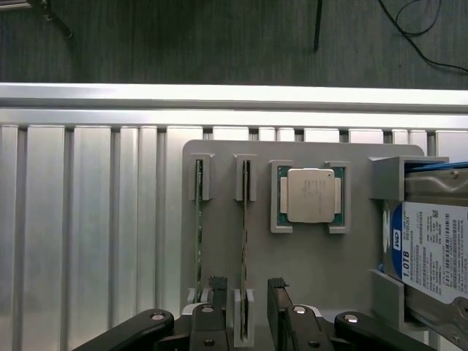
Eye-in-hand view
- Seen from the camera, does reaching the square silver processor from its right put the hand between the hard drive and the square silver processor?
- Yes.
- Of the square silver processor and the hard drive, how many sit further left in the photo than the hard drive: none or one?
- One.
